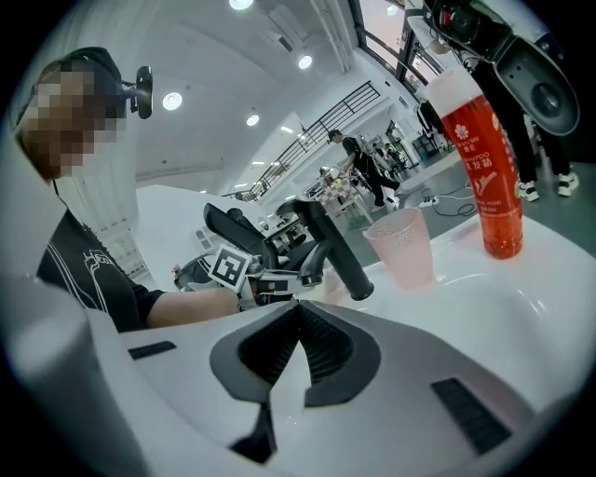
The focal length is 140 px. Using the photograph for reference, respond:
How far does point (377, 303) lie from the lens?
0.645 feet

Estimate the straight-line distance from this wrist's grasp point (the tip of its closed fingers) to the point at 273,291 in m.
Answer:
0.152

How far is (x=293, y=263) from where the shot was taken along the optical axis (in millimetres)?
821

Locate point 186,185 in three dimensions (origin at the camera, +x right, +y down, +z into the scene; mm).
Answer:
(-5902, -2496, 5846)

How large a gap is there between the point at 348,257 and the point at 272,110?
24.682 ft

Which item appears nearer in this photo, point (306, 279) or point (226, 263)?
point (306, 279)

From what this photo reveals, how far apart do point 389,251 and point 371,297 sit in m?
0.103

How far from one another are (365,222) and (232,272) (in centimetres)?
238.7

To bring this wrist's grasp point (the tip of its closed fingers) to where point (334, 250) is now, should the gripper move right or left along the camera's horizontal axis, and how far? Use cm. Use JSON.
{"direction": "right", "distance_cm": 5.8}

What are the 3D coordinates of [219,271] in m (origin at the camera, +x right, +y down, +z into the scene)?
(-0.144, 0.065, 0.222)

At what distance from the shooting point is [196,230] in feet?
10.302

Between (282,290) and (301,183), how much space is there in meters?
7.753

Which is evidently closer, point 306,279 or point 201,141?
point 306,279

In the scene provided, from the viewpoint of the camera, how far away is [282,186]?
707.6 centimetres

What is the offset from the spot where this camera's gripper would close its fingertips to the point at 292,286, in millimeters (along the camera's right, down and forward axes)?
(-8, 42, 141)

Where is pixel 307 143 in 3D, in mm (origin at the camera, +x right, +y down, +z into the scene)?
(302, -4298, 5933)

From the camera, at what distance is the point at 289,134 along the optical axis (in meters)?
6.085

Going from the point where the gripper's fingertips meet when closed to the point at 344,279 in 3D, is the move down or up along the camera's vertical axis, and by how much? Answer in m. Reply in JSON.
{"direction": "down", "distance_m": 0.025}

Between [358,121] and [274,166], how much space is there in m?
4.653

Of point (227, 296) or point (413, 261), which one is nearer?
point (413, 261)

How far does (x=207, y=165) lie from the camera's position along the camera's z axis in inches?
232.65

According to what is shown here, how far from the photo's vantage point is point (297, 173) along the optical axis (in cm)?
647.0

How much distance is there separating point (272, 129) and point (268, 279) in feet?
25.258

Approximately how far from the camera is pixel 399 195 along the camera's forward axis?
222.2 cm

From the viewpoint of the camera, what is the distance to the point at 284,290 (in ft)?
0.801

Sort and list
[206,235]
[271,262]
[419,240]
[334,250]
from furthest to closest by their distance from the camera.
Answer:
[206,235] → [271,262] → [334,250] → [419,240]

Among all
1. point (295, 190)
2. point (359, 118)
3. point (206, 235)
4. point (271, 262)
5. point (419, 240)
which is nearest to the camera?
point (419, 240)
